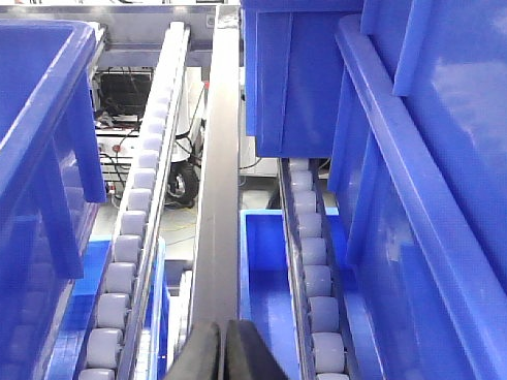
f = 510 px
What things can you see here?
Blue bins, metal rails, rows of rollers, dark gripper tips, and a wheel and cables in the background.
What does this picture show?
It shows blue plastic bins around metal rails and tracks of pale rollers, with the dark tips of a gripper at the bottom edge.
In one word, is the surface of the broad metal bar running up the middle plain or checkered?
Plain
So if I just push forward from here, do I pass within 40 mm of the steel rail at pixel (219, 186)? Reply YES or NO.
NO
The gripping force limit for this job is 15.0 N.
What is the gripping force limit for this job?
15.0 N
